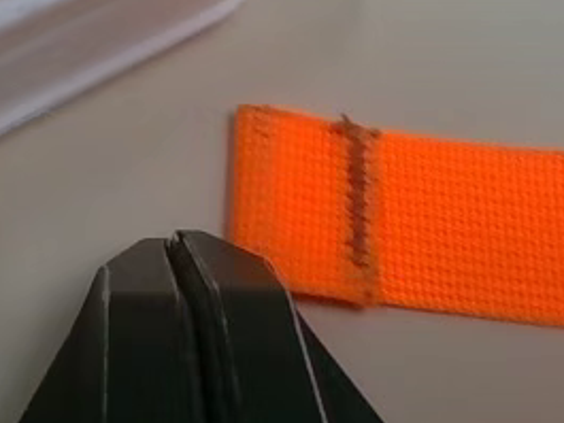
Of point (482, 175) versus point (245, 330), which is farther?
point (482, 175)

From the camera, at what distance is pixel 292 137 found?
11.0 centimetres

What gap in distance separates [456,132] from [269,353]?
6.0 centimetres

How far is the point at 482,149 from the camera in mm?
117

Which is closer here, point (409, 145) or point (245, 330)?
point (245, 330)

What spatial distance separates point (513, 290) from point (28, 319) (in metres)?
0.06

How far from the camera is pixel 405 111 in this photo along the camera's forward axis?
118mm

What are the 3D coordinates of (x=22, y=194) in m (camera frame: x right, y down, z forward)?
(-0.032, -0.002, 0.099)

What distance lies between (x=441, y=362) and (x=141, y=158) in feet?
0.15

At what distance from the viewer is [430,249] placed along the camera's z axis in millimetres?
110

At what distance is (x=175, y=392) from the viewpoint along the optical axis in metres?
0.06

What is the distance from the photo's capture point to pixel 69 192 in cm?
10.1

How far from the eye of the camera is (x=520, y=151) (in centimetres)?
11.8

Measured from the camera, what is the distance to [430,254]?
0.11 meters

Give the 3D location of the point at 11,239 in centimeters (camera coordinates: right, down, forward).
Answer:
(-3.2, 0.3, 9.7)

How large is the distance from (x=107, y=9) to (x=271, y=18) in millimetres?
33

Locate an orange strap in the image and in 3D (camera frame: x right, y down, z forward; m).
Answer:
[513, 239], at (0.029, 0.003, 0.113)
